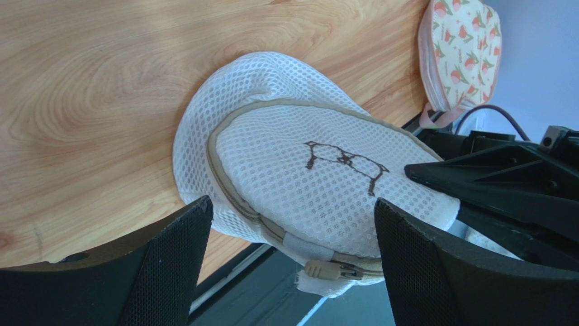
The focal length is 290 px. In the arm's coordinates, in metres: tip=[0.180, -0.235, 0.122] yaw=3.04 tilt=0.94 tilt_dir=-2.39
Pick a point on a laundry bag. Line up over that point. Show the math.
Laundry bag: pixel (294, 161)
Spot straight below the gripper: (282, 199)
Gap right in the image ≈ 0.022 m
Gap up in the image ≈ 0.014 m
Image right, in the arm's axes = (cos(yaw), sin(yaw)) = (cos(3.04), sin(3.04)) = (-0.995, 0.101)
Image up, in the arm's axes = (-sin(yaw), cos(yaw)) = (-0.101, -0.995)
Move = gap right × image right + gap up × image up = 0.022 × (-0.995, 0.101) + 0.014 × (-0.101, -0.995) = (-0.023, -0.012) m
Target = tip + move = (0.180, -0.235) + (-0.023, -0.012) = (0.157, -0.247) m
Length of the move = √((-0.023)² + (-0.012)²) = 0.026 m
Lined up to begin with (within 0.02 m)? 0.026 ≥ 0.02, so no
